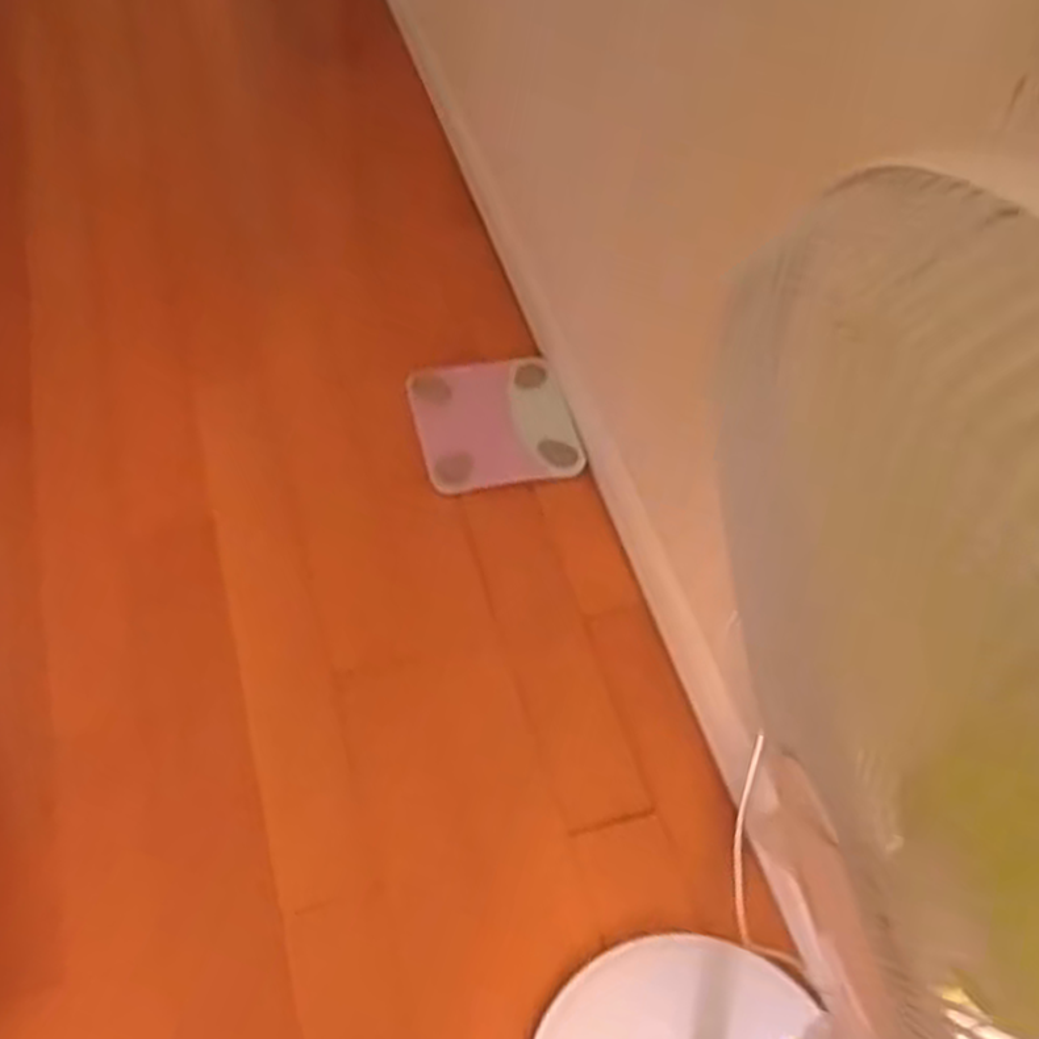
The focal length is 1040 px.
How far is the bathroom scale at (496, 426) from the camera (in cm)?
174.0
